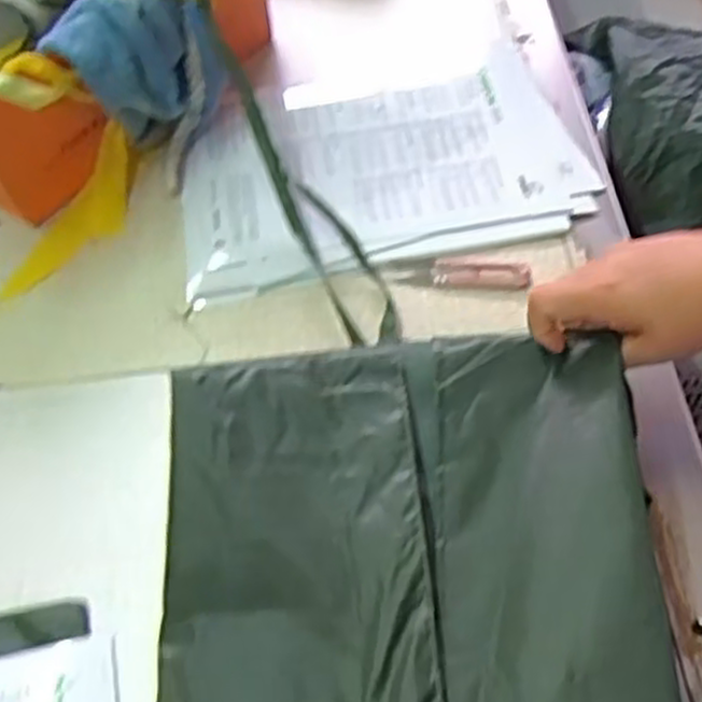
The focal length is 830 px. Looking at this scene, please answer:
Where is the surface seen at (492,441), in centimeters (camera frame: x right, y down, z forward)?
(7.8, 5.0, 45.1)

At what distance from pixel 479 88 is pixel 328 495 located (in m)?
0.45

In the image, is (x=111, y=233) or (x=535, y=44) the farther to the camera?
(x=535, y=44)

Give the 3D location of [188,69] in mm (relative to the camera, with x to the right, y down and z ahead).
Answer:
(-127, -221, 679)

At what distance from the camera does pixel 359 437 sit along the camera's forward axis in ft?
1.49

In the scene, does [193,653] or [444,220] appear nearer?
[193,653]

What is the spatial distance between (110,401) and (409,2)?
0.55 m

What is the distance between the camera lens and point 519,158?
68.0cm

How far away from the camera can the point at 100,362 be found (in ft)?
1.96

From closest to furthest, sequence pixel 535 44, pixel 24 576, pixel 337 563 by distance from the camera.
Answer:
pixel 337 563 → pixel 24 576 → pixel 535 44

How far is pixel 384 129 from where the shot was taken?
71.4 cm

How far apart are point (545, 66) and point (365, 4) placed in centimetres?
21.1

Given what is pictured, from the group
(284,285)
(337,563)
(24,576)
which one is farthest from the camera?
(284,285)

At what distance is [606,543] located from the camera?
1.306 feet

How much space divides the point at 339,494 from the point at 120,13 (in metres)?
0.40

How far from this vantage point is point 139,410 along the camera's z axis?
0.57 meters

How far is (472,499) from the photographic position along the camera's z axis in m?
0.43

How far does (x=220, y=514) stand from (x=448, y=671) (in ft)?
0.47

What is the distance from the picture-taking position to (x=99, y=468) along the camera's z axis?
0.55 m

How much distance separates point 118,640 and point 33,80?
387 millimetres

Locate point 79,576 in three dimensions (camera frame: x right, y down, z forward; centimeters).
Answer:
(-16.4, 13.7, 49.8)

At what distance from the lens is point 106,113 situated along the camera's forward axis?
660mm
